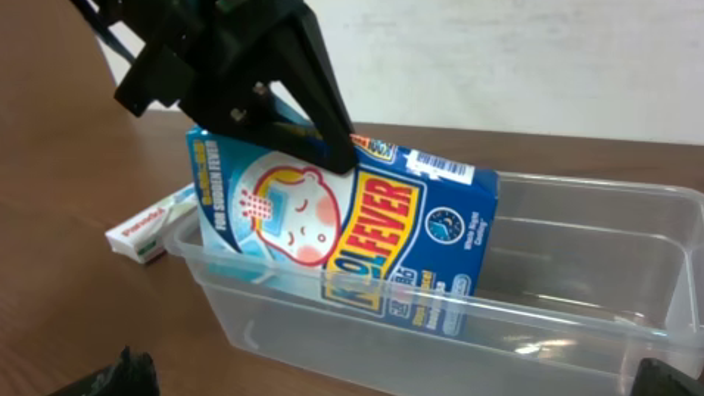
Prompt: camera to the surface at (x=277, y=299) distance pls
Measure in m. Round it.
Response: 0.30 m

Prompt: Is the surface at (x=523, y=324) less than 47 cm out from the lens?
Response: yes

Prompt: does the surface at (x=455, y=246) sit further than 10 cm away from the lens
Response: yes

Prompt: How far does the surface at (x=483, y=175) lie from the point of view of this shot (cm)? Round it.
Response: 24 cm

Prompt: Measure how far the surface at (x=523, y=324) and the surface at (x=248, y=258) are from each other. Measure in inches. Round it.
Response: 6 in

